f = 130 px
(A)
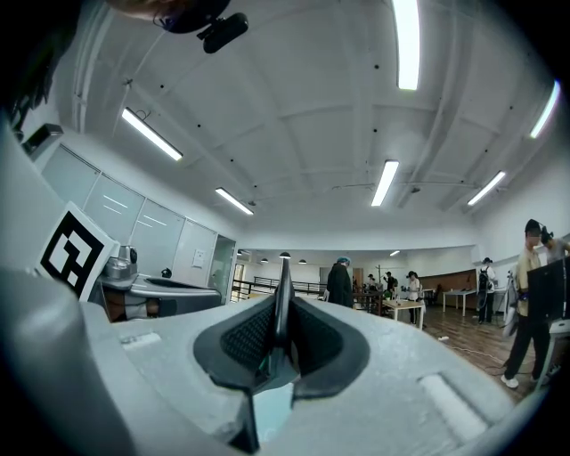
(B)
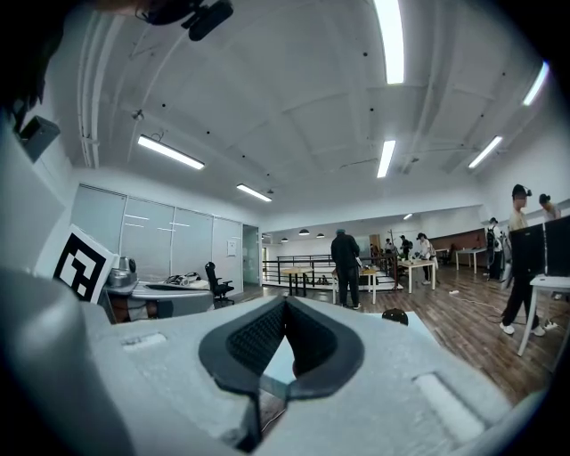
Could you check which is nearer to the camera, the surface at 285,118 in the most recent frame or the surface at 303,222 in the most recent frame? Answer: The surface at 285,118 in the most recent frame
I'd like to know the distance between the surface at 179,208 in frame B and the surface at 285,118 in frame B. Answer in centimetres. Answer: 297 centimeters
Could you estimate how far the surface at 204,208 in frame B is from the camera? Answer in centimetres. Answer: 321 centimeters
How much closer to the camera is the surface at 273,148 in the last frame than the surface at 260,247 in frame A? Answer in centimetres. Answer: 148 centimeters
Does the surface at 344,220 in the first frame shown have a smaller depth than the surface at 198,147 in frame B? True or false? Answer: False
